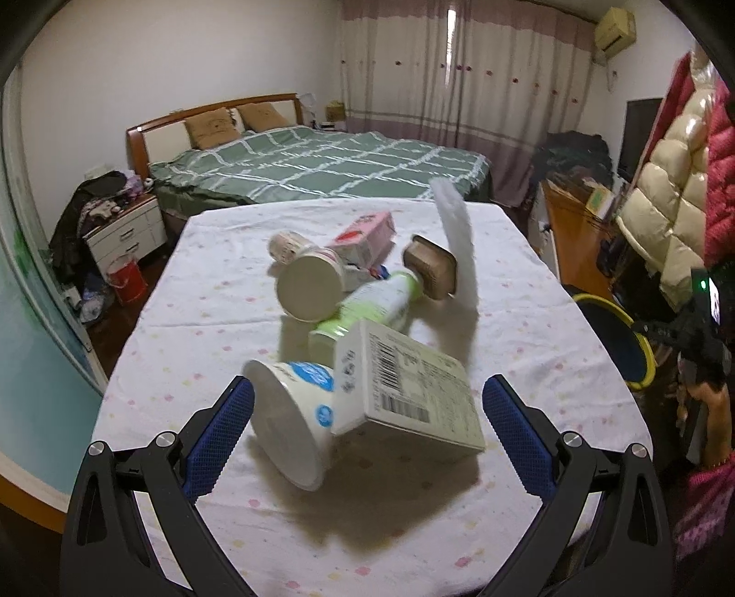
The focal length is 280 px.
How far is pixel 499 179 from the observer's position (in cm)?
255.2

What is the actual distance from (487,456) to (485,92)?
126.03 inches

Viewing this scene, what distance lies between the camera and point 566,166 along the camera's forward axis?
1587 millimetres

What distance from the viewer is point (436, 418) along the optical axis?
15.6 cm

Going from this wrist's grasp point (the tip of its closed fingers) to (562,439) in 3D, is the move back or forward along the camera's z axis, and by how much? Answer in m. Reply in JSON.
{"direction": "back", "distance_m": 0.069}

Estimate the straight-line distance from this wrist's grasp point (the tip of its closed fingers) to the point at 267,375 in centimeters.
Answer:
6.6

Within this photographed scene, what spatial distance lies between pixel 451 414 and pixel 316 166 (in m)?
1.526

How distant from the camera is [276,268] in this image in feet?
1.215

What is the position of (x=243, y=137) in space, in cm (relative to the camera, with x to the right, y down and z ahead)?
(-100.1, -135.7, 188.3)

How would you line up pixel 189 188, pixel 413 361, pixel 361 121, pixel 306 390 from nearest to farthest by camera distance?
1. pixel 306 390
2. pixel 413 361
3. pixel 189 188
4. pixel 361 121

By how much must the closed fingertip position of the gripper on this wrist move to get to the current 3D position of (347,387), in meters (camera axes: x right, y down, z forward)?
(-0.009, 0.011, 0.017)

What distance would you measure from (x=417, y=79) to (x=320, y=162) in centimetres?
203.2

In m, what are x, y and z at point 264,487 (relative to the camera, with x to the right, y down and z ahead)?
(-0.075, 0.137, 0.167)

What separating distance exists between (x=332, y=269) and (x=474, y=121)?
10.110 feet

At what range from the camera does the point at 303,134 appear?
7.275 ft

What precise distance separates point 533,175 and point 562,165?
31.3 cm

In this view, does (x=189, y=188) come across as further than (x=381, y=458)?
Yes

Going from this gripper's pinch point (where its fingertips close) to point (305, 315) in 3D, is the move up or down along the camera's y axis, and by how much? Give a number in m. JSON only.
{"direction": "up", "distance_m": 0.025}

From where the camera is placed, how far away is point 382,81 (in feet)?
8.220

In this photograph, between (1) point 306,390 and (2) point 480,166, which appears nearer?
(1) point 306,390

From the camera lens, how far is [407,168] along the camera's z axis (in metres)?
1.409

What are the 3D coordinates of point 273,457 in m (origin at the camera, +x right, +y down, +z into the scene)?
(-0.069, 0.117, 0.183)

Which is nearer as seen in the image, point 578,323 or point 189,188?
point 578,323

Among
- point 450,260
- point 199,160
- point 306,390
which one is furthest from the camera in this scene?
point 199,160

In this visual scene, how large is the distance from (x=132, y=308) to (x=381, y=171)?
1681 millimetres

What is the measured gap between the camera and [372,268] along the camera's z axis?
33.5cm

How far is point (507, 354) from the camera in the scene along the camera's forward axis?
272 mm
